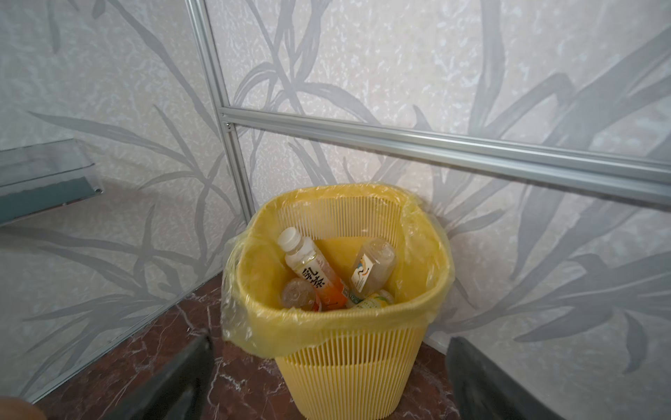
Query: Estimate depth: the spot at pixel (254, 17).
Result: 46.0 cm
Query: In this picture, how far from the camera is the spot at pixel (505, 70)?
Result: 26.9 cm
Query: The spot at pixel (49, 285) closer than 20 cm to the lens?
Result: no
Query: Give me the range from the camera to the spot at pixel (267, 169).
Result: 65.1 cm
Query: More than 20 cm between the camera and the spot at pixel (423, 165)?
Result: yes
